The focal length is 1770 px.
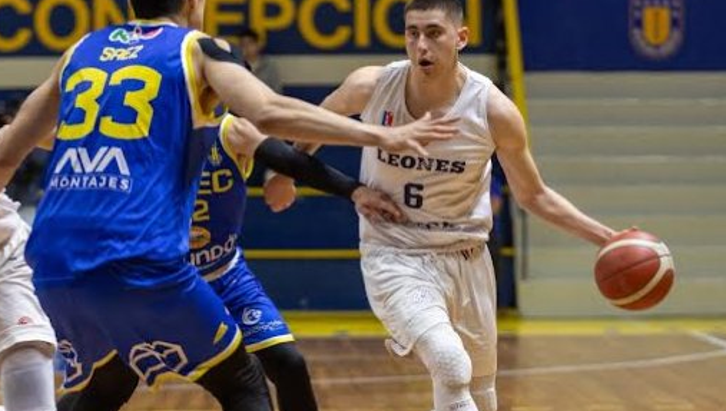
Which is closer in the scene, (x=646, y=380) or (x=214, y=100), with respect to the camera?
(x=214, y=100)

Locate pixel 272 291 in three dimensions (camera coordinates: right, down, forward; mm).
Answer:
(-906, 866, 17876)

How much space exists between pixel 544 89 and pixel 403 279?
12904mm

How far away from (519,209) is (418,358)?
1075 centimetres

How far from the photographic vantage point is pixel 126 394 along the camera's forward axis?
210 inches

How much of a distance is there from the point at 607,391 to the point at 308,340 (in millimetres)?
4615

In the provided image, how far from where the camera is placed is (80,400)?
5.31 metres

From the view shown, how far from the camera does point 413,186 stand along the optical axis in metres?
6.64

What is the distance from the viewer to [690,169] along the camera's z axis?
18.5 m

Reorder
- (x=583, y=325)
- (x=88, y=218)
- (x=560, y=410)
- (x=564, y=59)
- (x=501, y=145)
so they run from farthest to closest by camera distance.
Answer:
(x=564, y=59) → (x=583, y=325) → (x=560, y=410) → (x=501, y=145) → (x=88, y=218)

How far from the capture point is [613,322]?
16.7 metres

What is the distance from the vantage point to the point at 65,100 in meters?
5.19

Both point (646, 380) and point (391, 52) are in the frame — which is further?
point (391, 52)

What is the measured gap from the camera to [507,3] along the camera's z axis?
18640 millimetres

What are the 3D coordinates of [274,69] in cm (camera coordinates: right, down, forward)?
(-91, -139, 1818)

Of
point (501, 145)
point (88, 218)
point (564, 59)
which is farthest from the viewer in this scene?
point (564, 59)

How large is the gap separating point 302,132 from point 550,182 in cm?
1339

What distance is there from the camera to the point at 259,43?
18.0 metres

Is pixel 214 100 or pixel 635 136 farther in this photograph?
pixel 635 136

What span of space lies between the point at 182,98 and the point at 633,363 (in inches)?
331

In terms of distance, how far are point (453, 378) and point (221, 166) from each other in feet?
3.95

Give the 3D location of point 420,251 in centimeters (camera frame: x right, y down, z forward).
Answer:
(22, 17, 664)

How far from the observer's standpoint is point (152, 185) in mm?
5075
